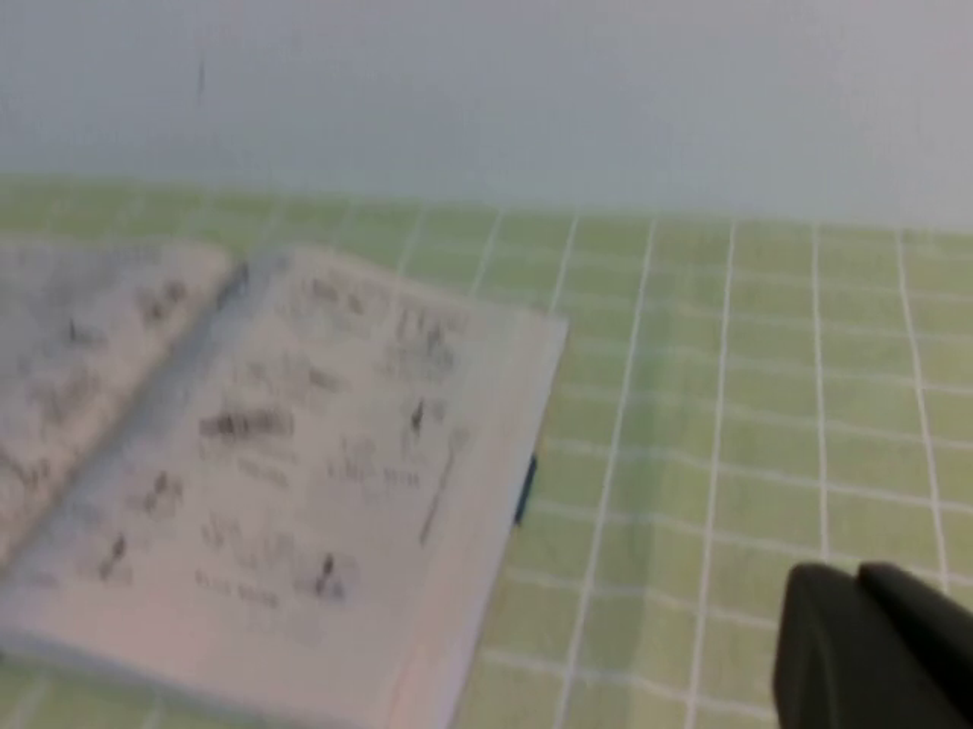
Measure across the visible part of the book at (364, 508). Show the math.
Actual size ~ 18.5 cm
Opposite edges: (115, 435), (503, 550)
Size in pixels = sqrt((503 - 115)**2 + (550 - 435)**2) = 405 px
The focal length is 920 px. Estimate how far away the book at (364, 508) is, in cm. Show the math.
Distance from the camera = focal length * actual size / size in pixels = 920 * 18.5 / 405 = 42.0 cm
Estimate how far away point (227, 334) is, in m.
0.467
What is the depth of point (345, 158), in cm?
57.9
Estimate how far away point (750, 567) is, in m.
0.391
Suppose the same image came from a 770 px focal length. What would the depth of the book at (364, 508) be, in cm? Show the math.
Distance from the camera = focal length * actual size / size in pixels = 770 * 18.5 / 405 = 35.2 cm
